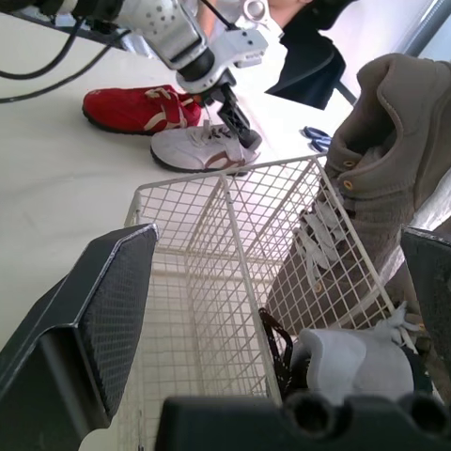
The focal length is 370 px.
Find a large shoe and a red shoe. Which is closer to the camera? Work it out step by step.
Large shoe: at (432, 129), depth ≈ 23.3 cm
Red shoe: at (139, 110), depth ≈ 49.5 cm
Comparison: 23.3 < 49.5
Closer to the camera: large shoe
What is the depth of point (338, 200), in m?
0.294
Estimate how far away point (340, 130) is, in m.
0.288
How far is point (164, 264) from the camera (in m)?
0.391
